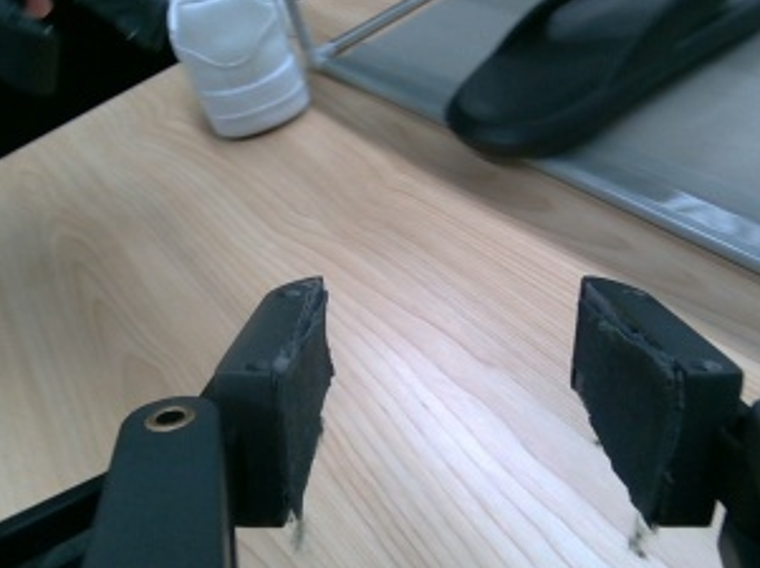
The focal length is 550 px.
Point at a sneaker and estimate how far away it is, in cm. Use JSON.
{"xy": [233, 46], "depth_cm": 36.9}
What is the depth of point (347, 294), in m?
0.291
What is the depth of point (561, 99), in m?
0.302
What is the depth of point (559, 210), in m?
0.298
